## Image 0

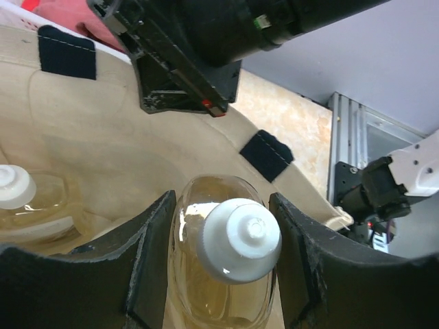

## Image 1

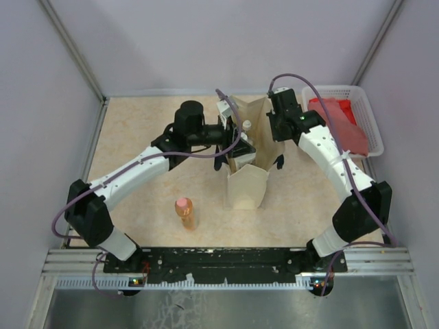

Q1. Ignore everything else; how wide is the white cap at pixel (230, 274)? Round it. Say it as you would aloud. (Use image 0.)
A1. three centimetres

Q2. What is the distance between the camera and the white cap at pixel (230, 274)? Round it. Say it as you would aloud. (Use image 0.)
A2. ten centimetres

